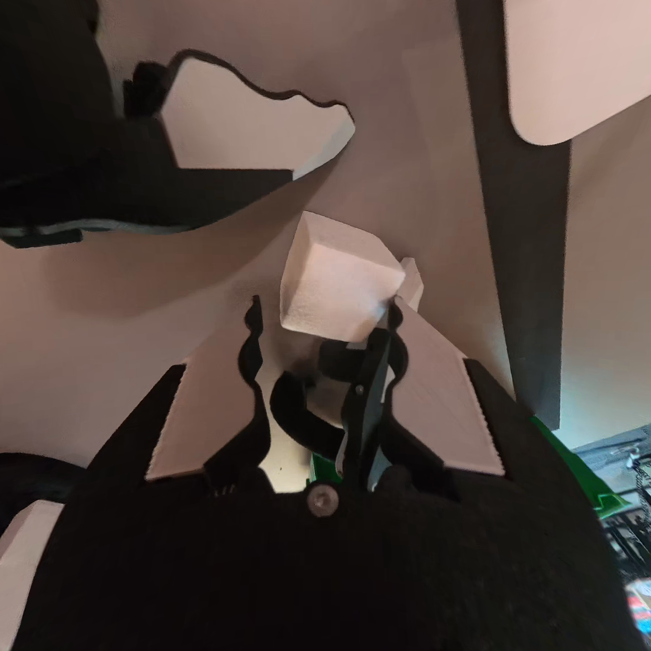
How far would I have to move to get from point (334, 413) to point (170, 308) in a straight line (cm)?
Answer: 18.1 cm
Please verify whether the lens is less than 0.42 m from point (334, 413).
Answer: Yes
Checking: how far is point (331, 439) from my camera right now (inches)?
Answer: 6.5 in
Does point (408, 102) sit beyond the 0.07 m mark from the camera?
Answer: Yes
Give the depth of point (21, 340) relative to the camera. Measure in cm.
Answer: 18.2 cm
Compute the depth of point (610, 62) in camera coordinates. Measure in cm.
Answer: 12.6 cm
